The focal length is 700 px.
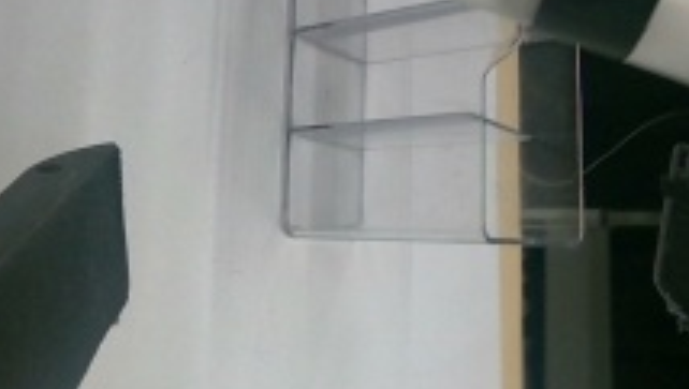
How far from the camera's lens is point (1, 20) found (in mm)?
181

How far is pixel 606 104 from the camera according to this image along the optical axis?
1688mm

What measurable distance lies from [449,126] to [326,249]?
0.294ft

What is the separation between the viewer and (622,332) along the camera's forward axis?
5.338 feet

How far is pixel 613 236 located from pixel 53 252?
5.521ft

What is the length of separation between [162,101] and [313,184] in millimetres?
71

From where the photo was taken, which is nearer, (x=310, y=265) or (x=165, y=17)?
(x=165, y=17)

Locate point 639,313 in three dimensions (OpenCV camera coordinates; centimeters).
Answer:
(65.9, 26.4, 160.7)

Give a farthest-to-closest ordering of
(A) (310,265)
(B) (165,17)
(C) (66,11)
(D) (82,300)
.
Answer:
1. (A) (310,265)
2. (B) (165,17)
3. (C) (66,11)
4. (D) (82,300)

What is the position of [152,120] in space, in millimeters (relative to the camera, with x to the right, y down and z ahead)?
(-62, -24, 224)

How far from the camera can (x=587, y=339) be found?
64.48 inches

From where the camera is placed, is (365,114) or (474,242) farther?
(365,114)

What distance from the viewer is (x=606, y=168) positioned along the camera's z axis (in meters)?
1.699

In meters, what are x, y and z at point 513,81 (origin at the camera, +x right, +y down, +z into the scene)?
(0.069, -0.046, 0.284)

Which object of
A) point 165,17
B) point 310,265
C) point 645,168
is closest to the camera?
point 165,17

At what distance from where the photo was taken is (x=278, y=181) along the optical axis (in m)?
0.277

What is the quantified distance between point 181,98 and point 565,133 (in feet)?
0.481

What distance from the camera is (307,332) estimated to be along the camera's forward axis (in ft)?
0.949

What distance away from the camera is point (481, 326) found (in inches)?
16.96

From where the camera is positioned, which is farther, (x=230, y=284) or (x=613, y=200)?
(x=613, y=200)

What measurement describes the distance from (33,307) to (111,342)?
0.149m

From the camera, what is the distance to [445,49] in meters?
0.241

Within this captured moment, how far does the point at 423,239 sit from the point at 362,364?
10.3cm
